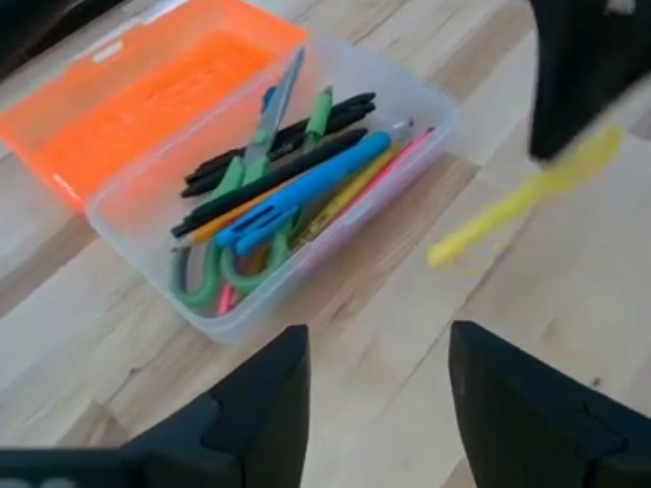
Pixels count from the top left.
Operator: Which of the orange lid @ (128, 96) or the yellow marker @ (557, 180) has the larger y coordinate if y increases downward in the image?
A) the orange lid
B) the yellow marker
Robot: B
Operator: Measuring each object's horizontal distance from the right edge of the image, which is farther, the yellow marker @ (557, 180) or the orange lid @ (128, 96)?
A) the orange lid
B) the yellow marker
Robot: A
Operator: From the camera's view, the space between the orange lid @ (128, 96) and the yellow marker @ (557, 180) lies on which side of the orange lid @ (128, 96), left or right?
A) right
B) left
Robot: A
